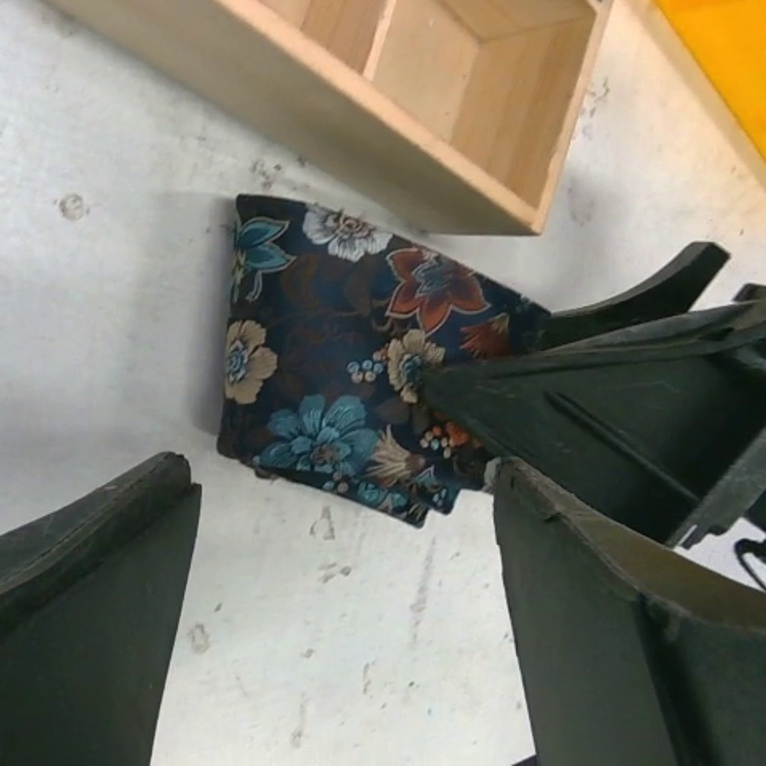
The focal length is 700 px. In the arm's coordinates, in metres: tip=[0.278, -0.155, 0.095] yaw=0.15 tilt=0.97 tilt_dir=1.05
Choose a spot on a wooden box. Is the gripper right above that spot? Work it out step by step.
Wooden box: at (417, 92)
Where the gripper would land: (162, 405)
Error right in the image ≈ 0.101 m
Error up in the image ≈ 0.104 m
Image right, in the arm's axes = (cos(yaw), sin(yaw)) = (cos(0.15), sin(0.15)) = (0.989, 0.149)
Image up, in the arm's axes = (-sin(yaw), cos(yaw)) = (-0.149, 0.989)
Move = error right × image right + error up × image up = 0.101 × (0.989, 0.149) + 0.104 × (-0.149, 0.989) = (0.084, 0.118) m
New position = tip + move = (0.278, -0.155) + (0.084, 0.118) = (0.362, -0.037) m
Distance to move = √(0.084² + 0.118²) = 0.145 m
Lined up (within 0.02 m)? 0.145 ≥ 0.02, so no
